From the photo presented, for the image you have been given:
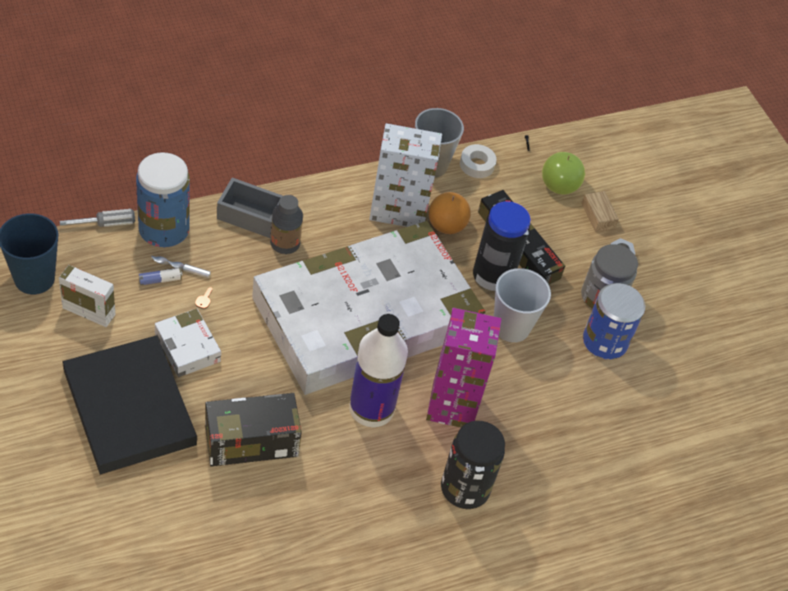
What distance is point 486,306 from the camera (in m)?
2.190

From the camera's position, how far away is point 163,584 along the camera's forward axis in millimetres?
1844

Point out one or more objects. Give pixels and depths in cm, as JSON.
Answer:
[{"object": "box", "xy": [87, 295], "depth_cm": 203.3}]

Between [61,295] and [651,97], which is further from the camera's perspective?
[651,97]

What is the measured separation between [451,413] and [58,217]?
4.661 feet

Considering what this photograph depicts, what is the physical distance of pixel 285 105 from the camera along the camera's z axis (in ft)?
11.157

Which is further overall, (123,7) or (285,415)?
(123,7)

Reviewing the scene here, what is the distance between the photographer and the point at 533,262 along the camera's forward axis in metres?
2.208

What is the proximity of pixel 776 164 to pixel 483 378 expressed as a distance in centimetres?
84.4

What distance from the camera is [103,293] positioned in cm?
202.0

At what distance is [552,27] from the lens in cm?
369.3

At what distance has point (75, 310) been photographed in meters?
2.080

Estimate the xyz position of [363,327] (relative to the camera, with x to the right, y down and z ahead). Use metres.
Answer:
(-0.047, 0.048, 2.068)

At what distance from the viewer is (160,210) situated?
2.104 metres

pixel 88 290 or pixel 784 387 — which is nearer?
pixel 88 290

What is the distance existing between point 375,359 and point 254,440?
0.207m

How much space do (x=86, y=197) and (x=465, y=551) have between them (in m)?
1.580

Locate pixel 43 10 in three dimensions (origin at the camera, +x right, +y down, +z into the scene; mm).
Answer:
(-895, -729, 3499)
